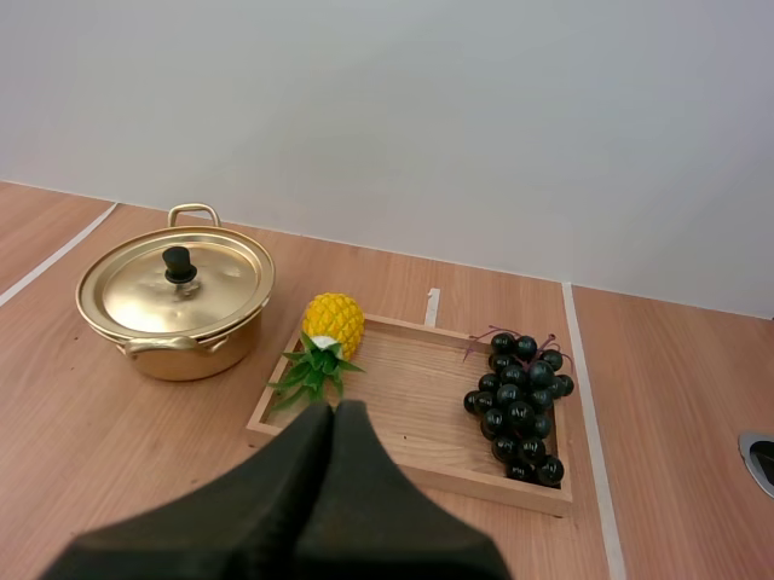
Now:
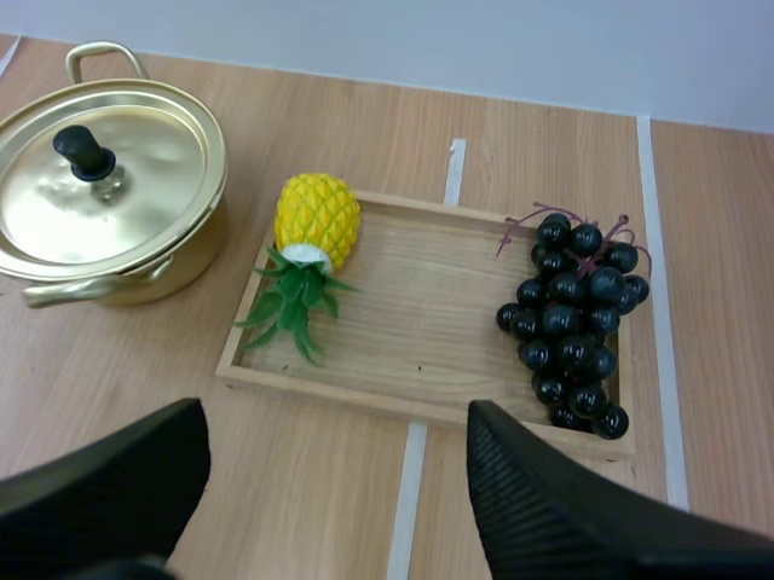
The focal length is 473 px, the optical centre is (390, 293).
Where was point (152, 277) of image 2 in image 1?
[212, 349]
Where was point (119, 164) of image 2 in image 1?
[198, 275]
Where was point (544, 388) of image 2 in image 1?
[500, 444]
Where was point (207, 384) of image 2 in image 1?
[233, 443]
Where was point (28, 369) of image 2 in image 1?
[85, 424]
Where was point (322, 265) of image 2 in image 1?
[337, 349]
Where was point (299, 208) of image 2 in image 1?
[323, 312]
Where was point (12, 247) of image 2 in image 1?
[112, 320]
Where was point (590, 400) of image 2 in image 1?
[533, 448]
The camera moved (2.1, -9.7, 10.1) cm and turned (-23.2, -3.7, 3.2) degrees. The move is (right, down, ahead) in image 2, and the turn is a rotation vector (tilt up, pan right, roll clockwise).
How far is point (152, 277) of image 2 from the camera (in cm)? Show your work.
In image 1: (212, 349)
Lens distortion: small
With the camera's turn undone = (212, 349) rotated by (23.2, 3.7, -3.2) degrees = (240, 164)
Parallax in y = 164 − 277 = -113 px
Pixels from centre = 164 − 293 = -129 px
Depth = (focal length × move down − pixels from centre × move ahead) ÷ parallax = (473 × (-9.7) − (-129) × 10.1) ÷ (-113) = (-4588.1 − (-1302.9)) ÷ (-113) = -3285.2 ÷ (-113) = 29.1 cm
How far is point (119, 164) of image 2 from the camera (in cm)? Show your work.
In image 1: (198, 275)
Lens distortion: small
With the camera's turn undone = (198, 275) rotated by (23.2, 3.7, -3.2) degrees = (210, 83)
Parallax in x = 210 − 119 = 91 px
Pixels from centre = 210 − 390 = -180 px
Depth = (focal length × move right − pixels from centre × move ahead) ÷ parallax = (473 × 2.1 − (-180) × 10.1) ÷ 91 = (993.3 − (-1818)) ÷ 91 = 2811.3 ÷ 91 = 30.9 cm
